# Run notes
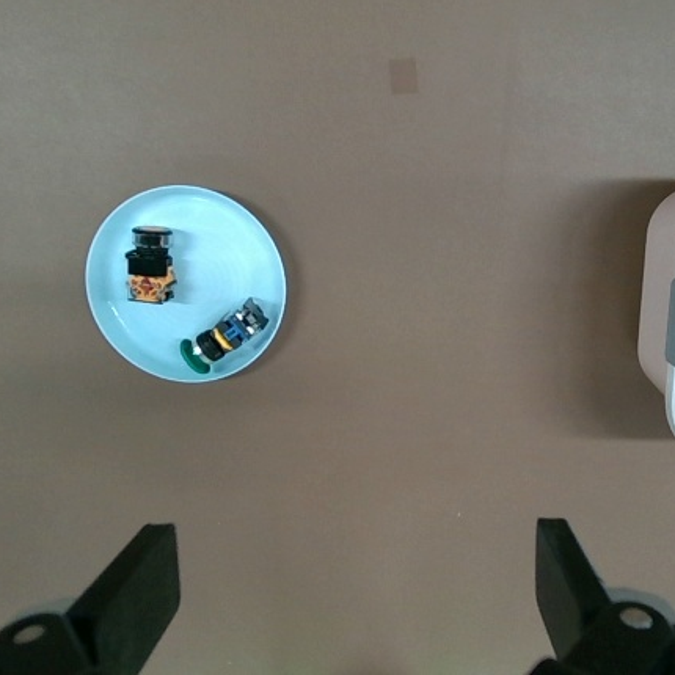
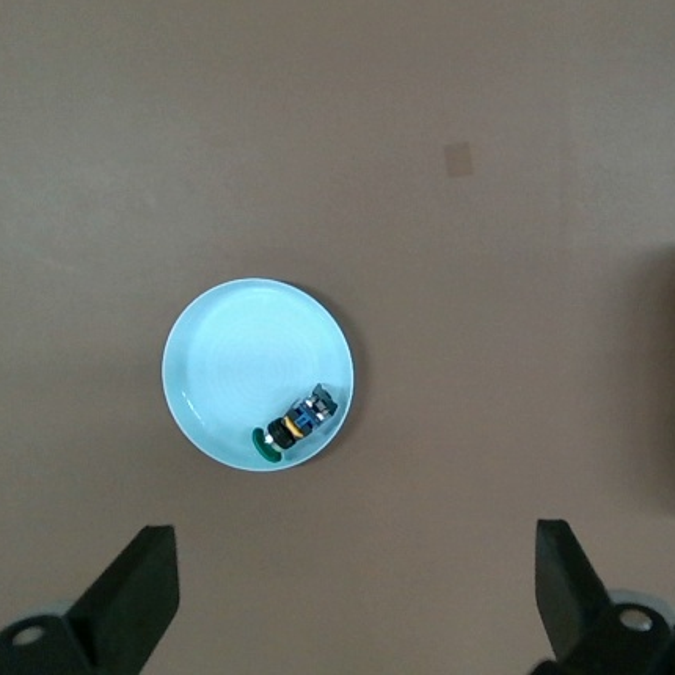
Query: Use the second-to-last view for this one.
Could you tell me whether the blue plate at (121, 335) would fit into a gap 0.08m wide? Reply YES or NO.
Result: NO
